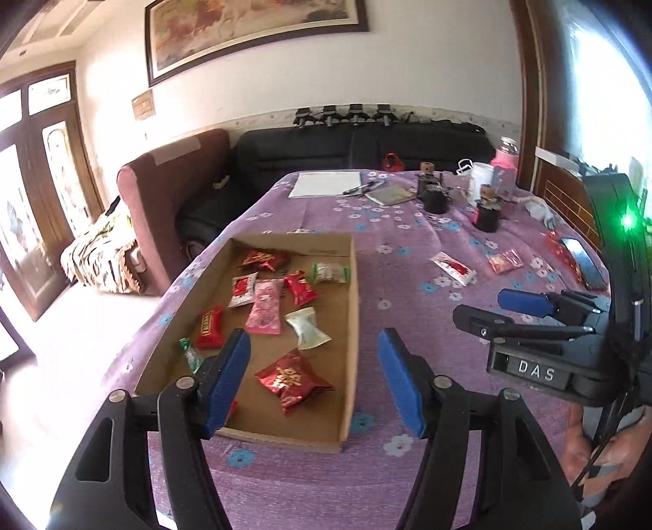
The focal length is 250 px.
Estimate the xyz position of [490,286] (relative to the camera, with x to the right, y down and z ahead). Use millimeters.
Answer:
(264, 28, 310)

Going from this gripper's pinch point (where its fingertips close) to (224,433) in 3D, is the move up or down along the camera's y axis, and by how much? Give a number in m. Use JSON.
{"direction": "down", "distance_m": 0.097}

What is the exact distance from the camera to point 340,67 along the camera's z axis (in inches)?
51.75

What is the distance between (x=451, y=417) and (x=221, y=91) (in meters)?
2.18

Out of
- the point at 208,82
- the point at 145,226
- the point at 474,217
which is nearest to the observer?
the point at 474,217

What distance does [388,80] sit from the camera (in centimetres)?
130.8

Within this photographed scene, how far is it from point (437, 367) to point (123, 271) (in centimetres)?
176.4

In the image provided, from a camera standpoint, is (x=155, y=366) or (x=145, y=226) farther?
(x=145, y=226)

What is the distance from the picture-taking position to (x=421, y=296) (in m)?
0.31

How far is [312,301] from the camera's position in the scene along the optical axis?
0.32 m

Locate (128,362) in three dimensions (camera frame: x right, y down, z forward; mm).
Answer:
(-235, 120, 238)

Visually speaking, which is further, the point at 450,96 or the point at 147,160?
the point at 450,96

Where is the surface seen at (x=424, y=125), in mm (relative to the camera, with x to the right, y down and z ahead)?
(730, -935, 1352)

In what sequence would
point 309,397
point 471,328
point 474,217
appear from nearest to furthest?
point 471,328 → point 309,397 → point 474,217

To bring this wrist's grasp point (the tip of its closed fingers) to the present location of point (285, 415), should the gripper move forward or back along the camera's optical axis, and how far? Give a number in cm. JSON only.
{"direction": "forward", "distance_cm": 5.8}

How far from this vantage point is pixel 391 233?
438mm

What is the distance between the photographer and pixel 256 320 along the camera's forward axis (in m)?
0.28

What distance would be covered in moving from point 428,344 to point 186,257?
59.99 inches

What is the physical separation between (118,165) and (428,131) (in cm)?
302.9

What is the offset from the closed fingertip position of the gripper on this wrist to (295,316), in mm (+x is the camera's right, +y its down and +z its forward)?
(-20, 22, 156)

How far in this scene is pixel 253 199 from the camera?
163.6 cm

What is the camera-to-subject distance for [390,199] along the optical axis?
1.867ft

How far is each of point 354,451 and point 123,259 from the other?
1663 millimetres

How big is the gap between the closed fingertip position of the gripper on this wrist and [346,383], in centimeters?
12.0

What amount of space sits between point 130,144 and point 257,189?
1713 mm

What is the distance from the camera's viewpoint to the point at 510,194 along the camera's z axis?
429 millimetres

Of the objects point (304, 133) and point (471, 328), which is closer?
point (471, 328)
